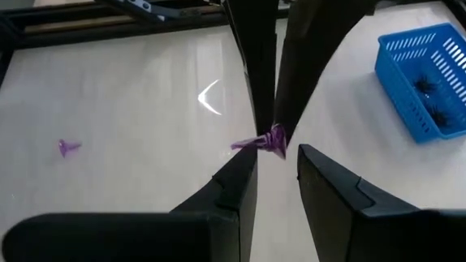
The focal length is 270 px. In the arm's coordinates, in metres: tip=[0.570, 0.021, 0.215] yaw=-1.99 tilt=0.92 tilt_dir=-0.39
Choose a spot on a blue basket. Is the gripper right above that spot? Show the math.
Blue basket: pixel (453, 100)
Where the gripper would land: (275, 234)
Gap right in the picture ~ 0.249 m
Gap up in the picture ~ 0.168 m
Picture right, in the arm's axes = (cos(yaw), sin(yaw)) = (cos(-1.99), sin(-1.99)) = (-0.407, -0.913)
Picture up, in the arm's axes = (-sin(yaw), cos(yaw)) = (0.913, -0.407)
Move = gap right * picture right + gap up * picture up = 0.249 * (-0.407, -0.913) + 0.168 * (0.913, -0.407) = (0.052, -0.296) m
Target = tip + move = (0.570, 0.021) + (0.052, -0.296) = (0.622, -0.275) m
Distance to move = sqrt(0.052**2 + (-0.296)**2) = 0.301 m
Lined up (within 0.02 m)? 0.301 >= 0.02, so no
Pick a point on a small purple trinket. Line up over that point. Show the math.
Small purple trinket: pixel (67, 147)
Where the gripper would land: (275, 234)
Gap right in the picture ~ -0.260 m
Gap up in the picture ~ 0.099 m
Picture right, in the arm's axes = (cos(yaw), sin(yaw)) = (cos(-1.99), sin(-1.99)) = (-0.407, -0.913)
Picture up, in the arm's axes = (-sin(yaw), cos(yaw)) = (0.913, -0.407)
Move = gap right * picture right + gap up * picture up = -0.260 * (-0.407, -0.913) + 0.099 * (0.913, -0.407) = (0.196, 0.197) m
Target = tip + move = (0.570, 0.021) + (0.196, 0.197) = (0.766, 0.218) m
Distance to move = sqrt(0.196**2 + 0.197**2) = 0.278 m
Lined up to begin with (within 0.02 m)? 0.278 >= 0.02, so no
